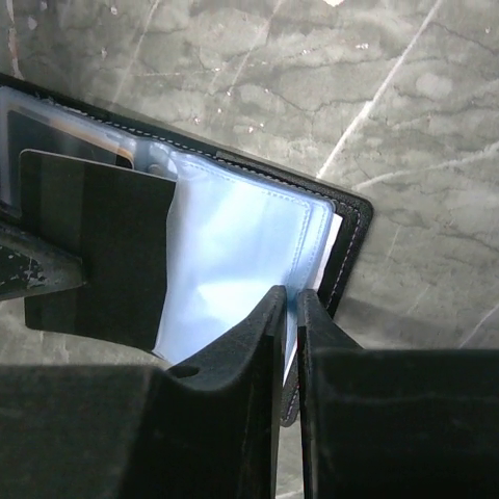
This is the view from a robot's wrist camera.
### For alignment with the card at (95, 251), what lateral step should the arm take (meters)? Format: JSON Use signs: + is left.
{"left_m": 0.080}

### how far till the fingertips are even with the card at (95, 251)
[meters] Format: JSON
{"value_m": 0.017}

